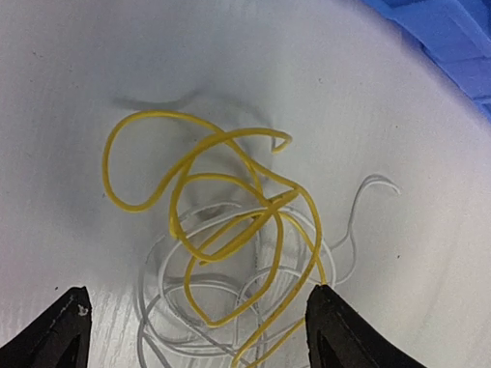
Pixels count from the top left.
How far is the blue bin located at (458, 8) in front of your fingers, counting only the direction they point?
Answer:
approx. 3.6 centimetres
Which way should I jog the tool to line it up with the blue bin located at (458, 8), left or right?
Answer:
right
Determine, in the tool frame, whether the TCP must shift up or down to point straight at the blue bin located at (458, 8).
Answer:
up
